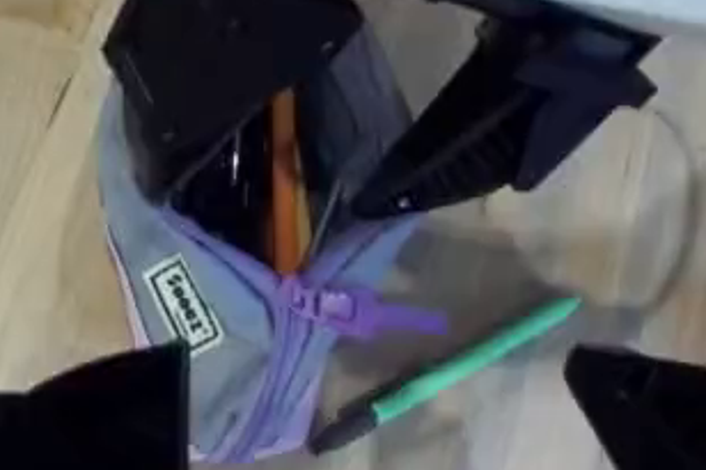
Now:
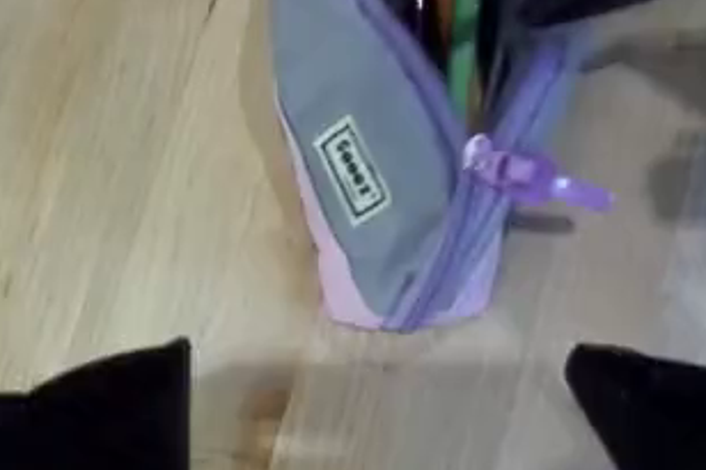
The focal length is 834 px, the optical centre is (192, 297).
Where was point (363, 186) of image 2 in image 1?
[194, 322]
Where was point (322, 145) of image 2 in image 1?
[151, 277]
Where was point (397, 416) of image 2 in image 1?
out of view
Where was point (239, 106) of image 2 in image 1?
[75, 216]
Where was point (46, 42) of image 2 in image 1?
out of view
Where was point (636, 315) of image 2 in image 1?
[437, 457]
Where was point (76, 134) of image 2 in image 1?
out of view
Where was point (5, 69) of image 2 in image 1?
out of view
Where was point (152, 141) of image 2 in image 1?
out of view
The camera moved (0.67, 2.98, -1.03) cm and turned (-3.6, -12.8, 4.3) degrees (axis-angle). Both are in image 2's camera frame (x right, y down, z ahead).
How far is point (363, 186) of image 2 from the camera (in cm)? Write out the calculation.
Match in image 1: (194, 322)
Lens distortion: small
With the camera's turn undone = (194, 322) rotated by (3.6, 12.8, -4.3) degrees = (383, 262)
Parallax in y = 262 - 186 = 76 px
Pixels from centre = 262 - 297 = -35 px
Depth = (focal length * move down - pixels from centre * move ahead) / parallax = (834 * 2.98 - (-35) * (-1.03)) / 76 = (2485.32 - 36.05) / 76 = 2449.27 / 76 = 32.2 cm
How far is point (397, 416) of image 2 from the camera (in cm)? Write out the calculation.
Match in image 1: out of view, so can't triangulate
Estimated depth ~ 36.2 cm
